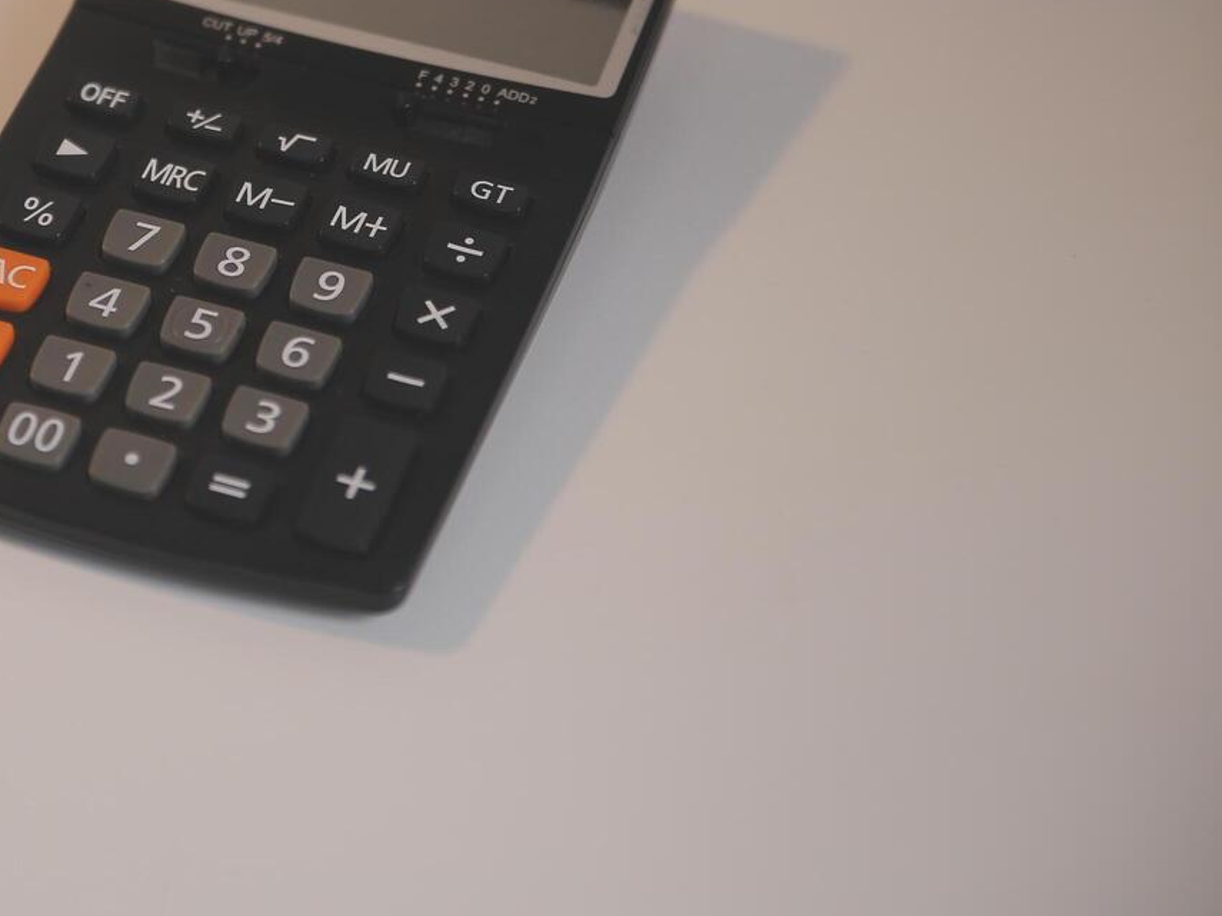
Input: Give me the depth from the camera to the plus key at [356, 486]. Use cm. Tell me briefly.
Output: That's 52.0 cm.
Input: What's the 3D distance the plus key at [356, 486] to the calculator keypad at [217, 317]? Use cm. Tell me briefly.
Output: Around 4.2 cm.
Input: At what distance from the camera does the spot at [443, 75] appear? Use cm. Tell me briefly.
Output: It's roughly 57.6 cm from the lens.
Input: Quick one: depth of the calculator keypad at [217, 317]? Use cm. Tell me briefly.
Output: 54.0 cm.
